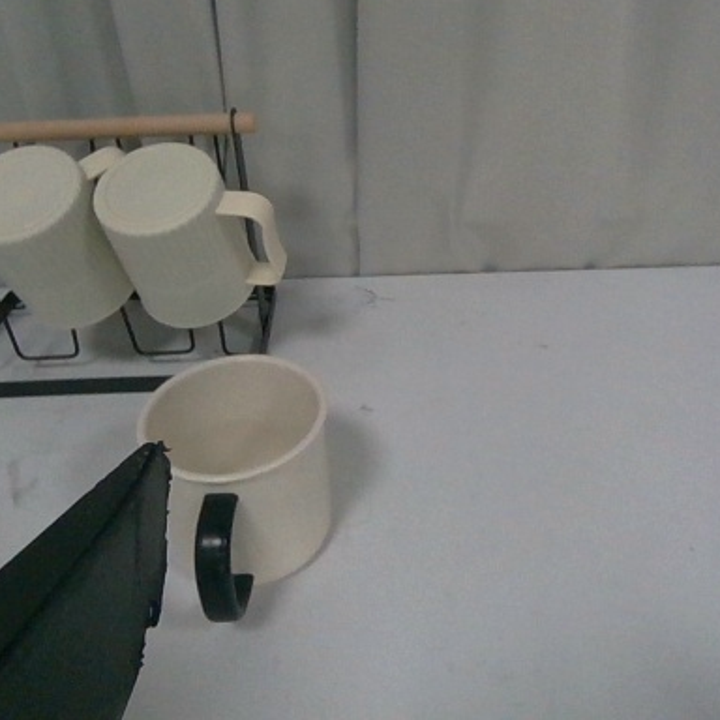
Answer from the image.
Relative to the cup, is a leftward gripper move in the camera view a move away from or toward it? Toward
If you push the cup sideways from its right side, as seen from the camera, does it move toward the gripper or away from the gripper? Away from the gripper
